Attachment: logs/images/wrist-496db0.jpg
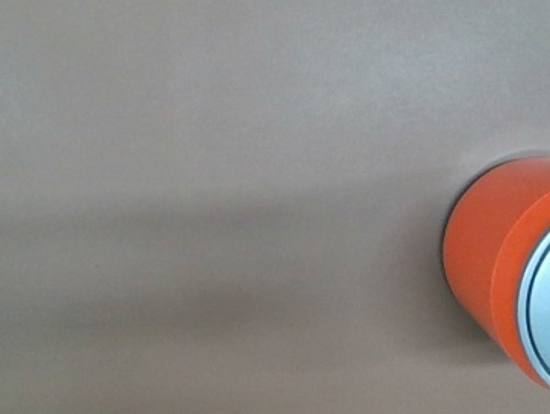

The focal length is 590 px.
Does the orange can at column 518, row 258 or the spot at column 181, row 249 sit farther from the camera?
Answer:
The spot at column 181, row 249
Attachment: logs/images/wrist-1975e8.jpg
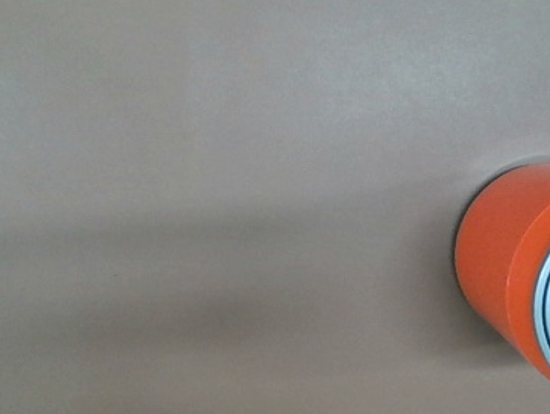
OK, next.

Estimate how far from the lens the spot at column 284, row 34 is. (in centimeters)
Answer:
59.5 cm
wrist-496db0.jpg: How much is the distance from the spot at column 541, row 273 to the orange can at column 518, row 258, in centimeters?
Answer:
2.0 cm
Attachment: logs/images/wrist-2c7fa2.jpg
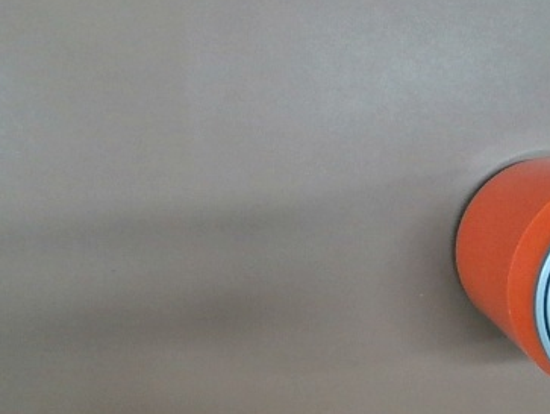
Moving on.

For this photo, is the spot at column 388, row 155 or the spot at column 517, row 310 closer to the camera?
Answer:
The spot at column 517, row 310
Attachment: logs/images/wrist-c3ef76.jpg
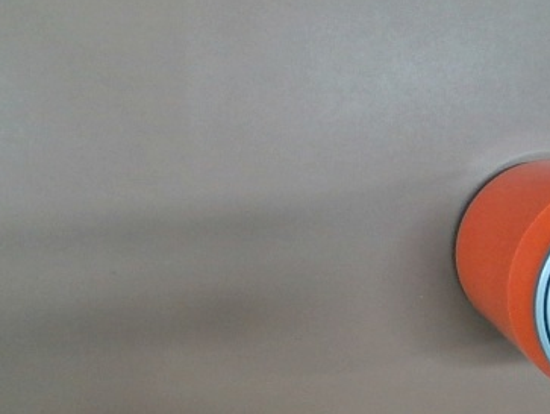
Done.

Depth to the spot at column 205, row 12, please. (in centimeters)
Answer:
59.4 cm
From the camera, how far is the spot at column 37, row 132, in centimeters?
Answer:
62.1 cm
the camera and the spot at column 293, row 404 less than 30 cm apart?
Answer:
Nope
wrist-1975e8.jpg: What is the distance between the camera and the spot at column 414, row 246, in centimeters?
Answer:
61.3 cm
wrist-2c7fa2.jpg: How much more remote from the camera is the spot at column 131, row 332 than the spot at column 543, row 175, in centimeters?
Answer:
14.7 cm
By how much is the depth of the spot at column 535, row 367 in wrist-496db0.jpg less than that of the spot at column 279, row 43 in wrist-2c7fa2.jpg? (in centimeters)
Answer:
19.0 cm
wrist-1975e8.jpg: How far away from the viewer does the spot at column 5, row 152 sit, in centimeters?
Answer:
62.9 cm
